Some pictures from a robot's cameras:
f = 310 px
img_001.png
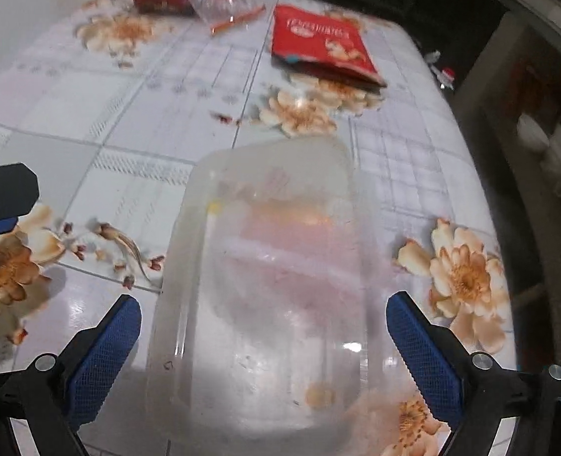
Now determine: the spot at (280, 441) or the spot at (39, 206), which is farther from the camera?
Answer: The spot at (39, 206).
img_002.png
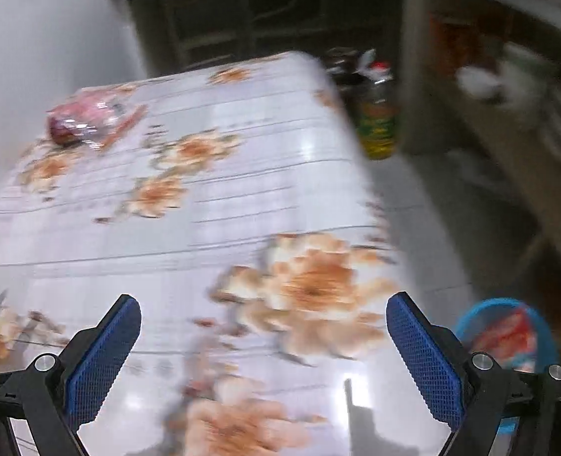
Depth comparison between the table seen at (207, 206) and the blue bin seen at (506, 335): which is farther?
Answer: The blue bin.
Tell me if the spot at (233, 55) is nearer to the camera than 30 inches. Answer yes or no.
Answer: No.
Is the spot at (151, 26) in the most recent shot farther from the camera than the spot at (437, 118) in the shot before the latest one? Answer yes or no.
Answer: Yes.
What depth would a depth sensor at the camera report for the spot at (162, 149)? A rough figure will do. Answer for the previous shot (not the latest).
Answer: Approximately 8 inches.
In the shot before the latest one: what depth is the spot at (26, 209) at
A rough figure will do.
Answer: Approximately 3 inches.
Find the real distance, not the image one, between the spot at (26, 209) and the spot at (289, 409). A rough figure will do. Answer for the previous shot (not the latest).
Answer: Approximately 6 inches.
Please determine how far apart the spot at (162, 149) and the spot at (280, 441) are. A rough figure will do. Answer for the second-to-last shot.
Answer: Approximately 8 inches.
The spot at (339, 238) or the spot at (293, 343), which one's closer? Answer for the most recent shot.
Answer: The spot at (293, 343).
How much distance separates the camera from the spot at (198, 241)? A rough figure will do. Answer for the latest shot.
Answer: Approximately 11 inches.
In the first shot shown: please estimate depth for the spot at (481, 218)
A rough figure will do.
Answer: Approximately 10 inches.
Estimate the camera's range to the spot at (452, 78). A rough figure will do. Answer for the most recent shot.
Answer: Approximately 28 inches.
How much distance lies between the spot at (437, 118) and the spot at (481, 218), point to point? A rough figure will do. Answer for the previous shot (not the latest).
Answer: Approximately 6 inches.
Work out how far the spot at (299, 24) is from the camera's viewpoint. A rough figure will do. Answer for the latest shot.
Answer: Approximately 44 inches.
